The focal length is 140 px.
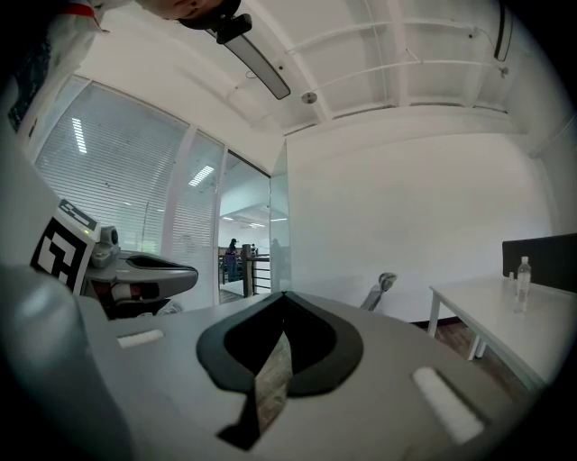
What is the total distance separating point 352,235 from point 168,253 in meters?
1.84

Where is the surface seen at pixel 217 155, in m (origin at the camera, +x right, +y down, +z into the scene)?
(-0.730, -0.735, 1.237)

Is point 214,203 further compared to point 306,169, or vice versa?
point 306,169

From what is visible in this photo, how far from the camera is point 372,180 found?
153.4 centimetres

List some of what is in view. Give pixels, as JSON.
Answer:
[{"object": "long dark strip fitting", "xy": [262, 64]}, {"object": "person", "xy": [233, 255]}, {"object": "clear bottle", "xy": [523, 273]}]

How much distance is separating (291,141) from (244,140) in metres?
1.14

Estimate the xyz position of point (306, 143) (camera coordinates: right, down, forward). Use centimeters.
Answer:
(34.0, -146.3, 219.7)

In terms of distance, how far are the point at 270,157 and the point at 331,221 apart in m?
1.40

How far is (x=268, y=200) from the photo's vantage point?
1.95 metres

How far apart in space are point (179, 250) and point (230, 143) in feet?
4.14

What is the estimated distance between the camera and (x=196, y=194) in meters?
1.03

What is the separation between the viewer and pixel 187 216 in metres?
0.95

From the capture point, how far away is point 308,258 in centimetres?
183.5

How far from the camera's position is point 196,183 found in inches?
40.45

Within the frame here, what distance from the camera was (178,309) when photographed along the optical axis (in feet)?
2.48

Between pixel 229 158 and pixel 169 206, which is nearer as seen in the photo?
pixel 169 206

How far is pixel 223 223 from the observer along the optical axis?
132.1 centimetres
